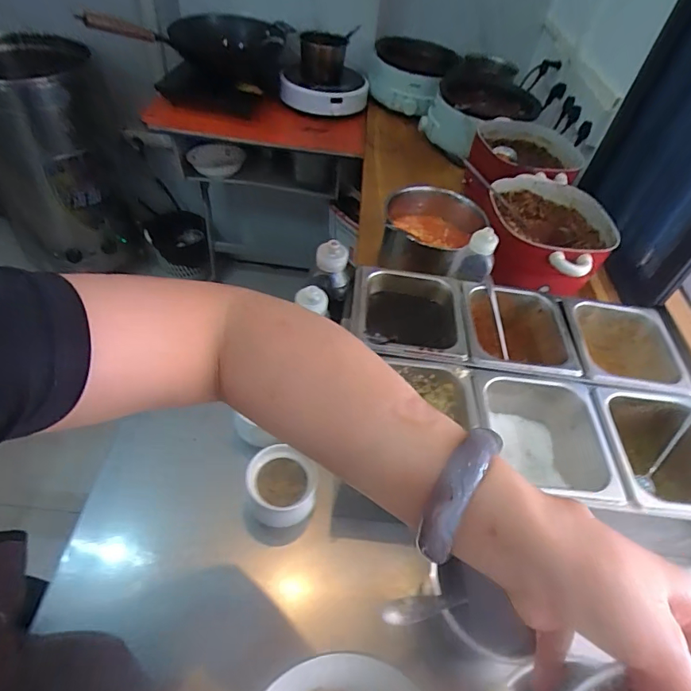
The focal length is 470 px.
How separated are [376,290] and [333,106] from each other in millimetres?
832

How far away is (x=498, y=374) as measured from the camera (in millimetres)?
638

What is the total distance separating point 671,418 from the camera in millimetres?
648

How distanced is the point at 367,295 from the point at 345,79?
891 millimetres

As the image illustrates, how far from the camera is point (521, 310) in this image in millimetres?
771

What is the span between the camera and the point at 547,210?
95.4 centimetres

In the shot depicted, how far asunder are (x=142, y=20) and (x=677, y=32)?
1457 mm

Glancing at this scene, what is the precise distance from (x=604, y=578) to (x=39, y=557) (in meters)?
0.63

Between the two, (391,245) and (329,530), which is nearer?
(329,530)

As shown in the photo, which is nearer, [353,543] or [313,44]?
[353,543]

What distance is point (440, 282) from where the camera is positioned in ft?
2.47

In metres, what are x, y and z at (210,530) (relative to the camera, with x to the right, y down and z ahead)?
(-0.175, 0.239, 0.603)

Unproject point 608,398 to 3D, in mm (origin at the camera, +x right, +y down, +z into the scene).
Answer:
(358, 72, 634)

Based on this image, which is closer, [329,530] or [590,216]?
[329,530]

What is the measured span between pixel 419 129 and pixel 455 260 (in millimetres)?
700

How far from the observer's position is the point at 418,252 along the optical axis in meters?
0.95

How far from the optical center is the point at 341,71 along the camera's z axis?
1311 mm

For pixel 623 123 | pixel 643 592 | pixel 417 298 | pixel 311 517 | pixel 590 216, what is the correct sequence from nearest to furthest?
pixel 643 592
pixel 311 517
pixel 417 298
pixel 590 216
pixel 623 123

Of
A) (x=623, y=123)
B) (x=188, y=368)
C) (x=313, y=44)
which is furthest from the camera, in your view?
(x=313, y=44)

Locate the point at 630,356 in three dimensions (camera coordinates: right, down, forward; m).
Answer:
(0.482, 0.018, 0.789)

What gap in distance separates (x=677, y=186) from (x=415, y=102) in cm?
74.6

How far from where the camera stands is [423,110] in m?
1.38

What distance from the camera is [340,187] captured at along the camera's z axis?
1.45 meters
